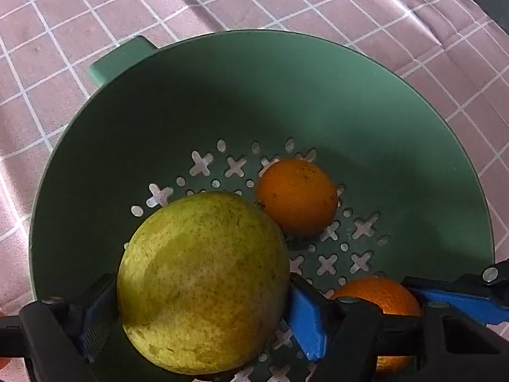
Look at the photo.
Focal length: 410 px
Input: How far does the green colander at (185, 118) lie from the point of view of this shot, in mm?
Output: 213 millimetres
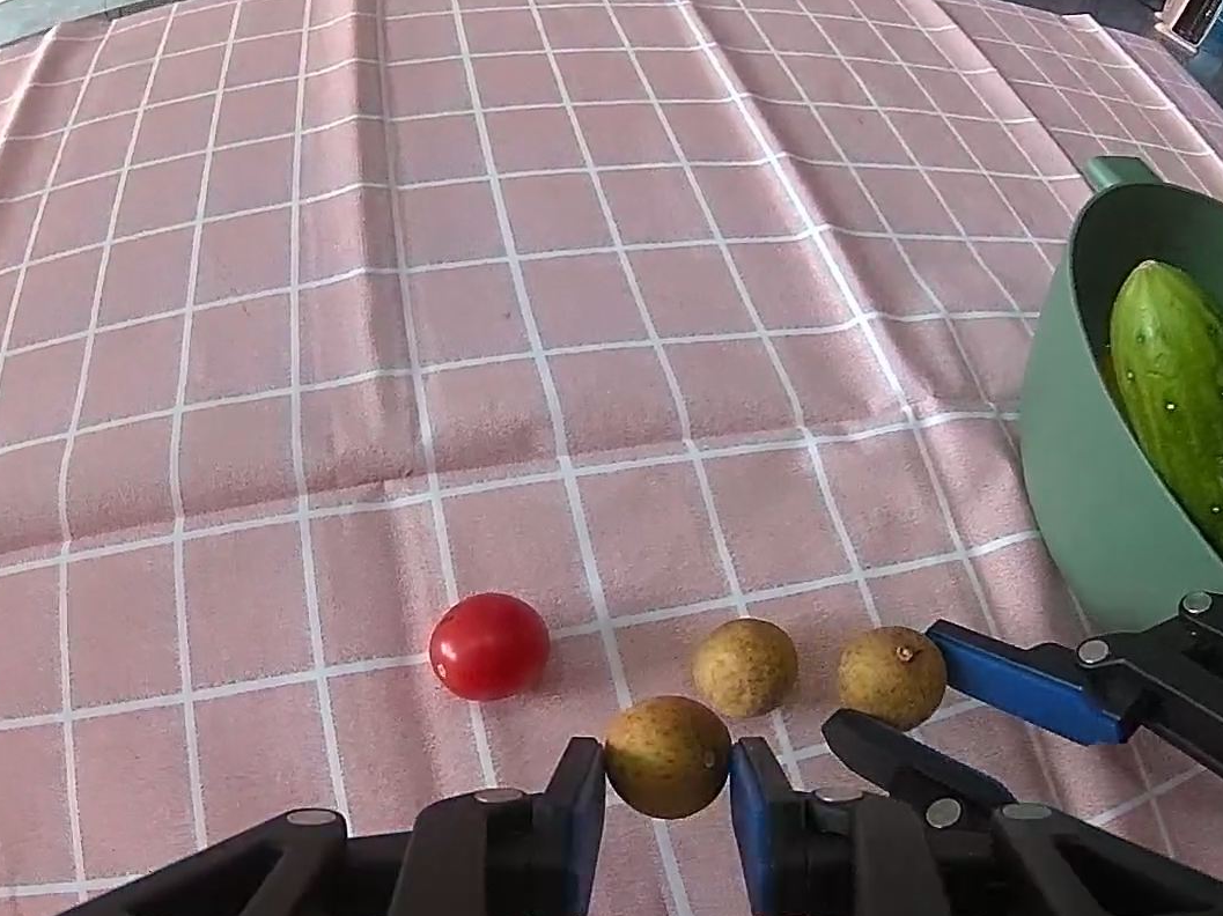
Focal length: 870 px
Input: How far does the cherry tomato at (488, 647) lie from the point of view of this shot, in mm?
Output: 198 millimetres
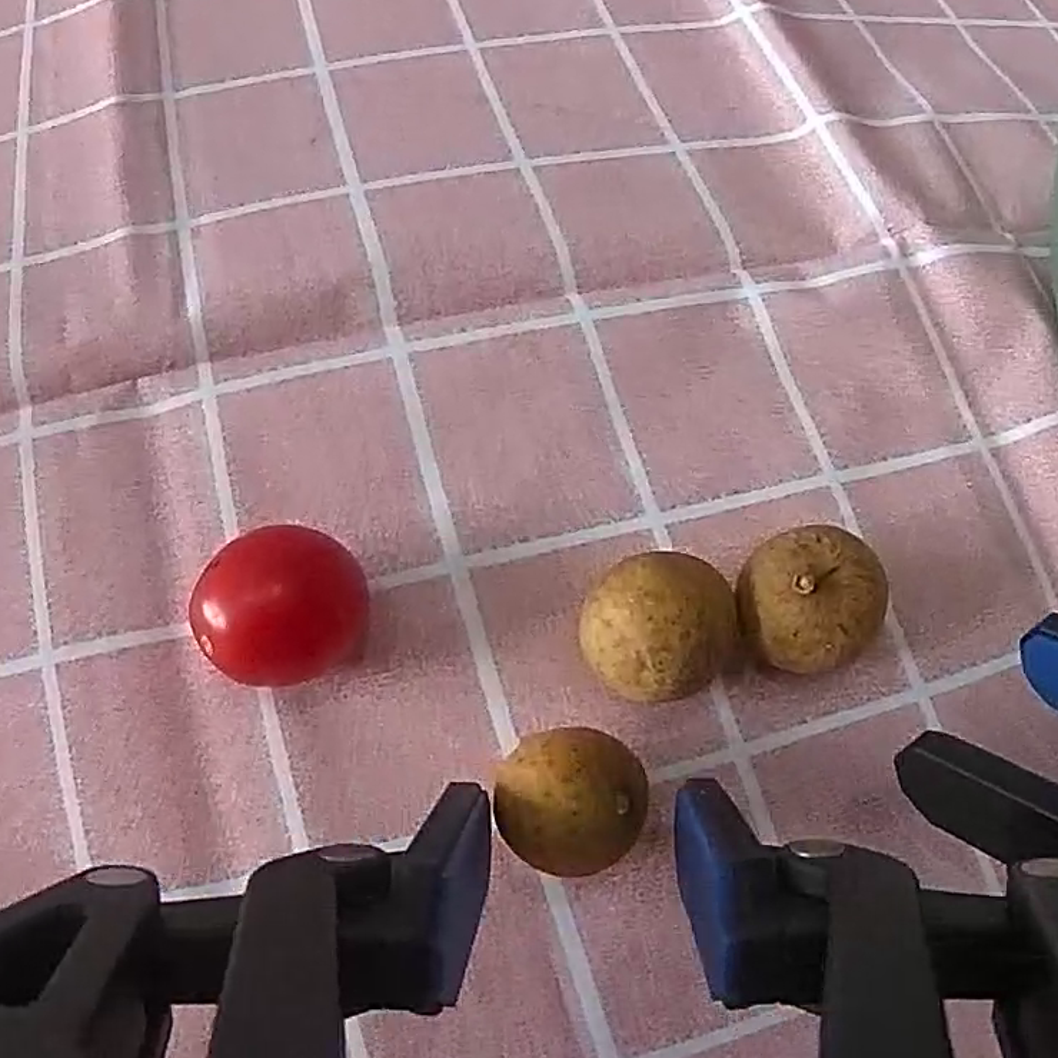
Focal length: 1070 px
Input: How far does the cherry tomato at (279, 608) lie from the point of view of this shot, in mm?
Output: 161 millimetres
